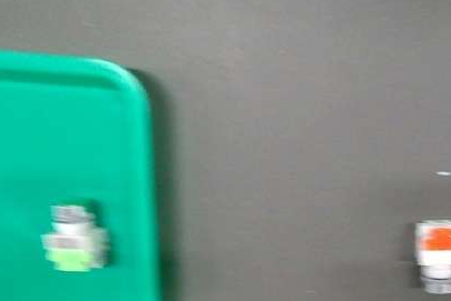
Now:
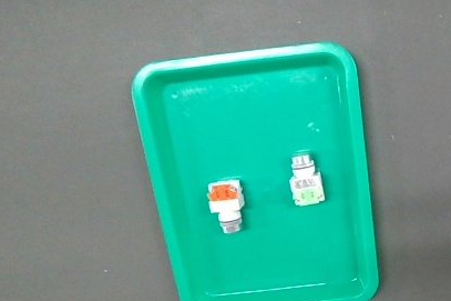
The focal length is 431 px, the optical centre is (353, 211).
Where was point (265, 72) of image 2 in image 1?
[34, 81]
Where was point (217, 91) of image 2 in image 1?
out of view
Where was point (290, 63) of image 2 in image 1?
[65, 76]
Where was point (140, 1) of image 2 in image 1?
out of view
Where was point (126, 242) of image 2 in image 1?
out of view
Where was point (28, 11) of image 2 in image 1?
out of view
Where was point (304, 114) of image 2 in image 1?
[85, 148]
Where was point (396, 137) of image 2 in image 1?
[208, 200]
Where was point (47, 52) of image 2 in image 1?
out of view
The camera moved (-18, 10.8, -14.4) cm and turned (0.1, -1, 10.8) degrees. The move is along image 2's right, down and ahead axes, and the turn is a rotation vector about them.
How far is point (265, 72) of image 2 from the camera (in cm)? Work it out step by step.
In image 1: (34, 81)
Lens distortion: small
With the camera's turn undone = (34, 81) rotated by (-0.1, 1, -10.8) degrees = (27, 144)
Disparity in x = 27 - 265 = -238 px
Pixels from centre = 27 - 353 = -326 px
Depth = (focal length * move right - pixels from centre * move ahead) / disparity = (431 * (-18) - (-326) * (-14.4)) / (-238) = (-7758 - 4694.4) / (-238) = -12452.4 / (-238) = 52.3 cm
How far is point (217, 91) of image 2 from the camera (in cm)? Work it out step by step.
In image 1: out of view, so can't triangulate
Depth by eye: about 52.2 cm
